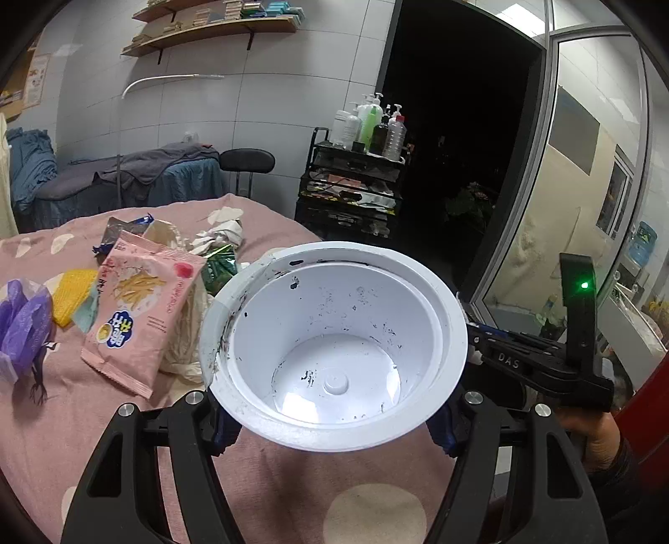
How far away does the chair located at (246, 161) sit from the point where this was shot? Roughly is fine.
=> The camera is 118 cm from the chair located at (246, 161).
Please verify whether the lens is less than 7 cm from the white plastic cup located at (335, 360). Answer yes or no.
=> No
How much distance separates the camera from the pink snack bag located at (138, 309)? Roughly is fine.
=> 16 cm from the camera.
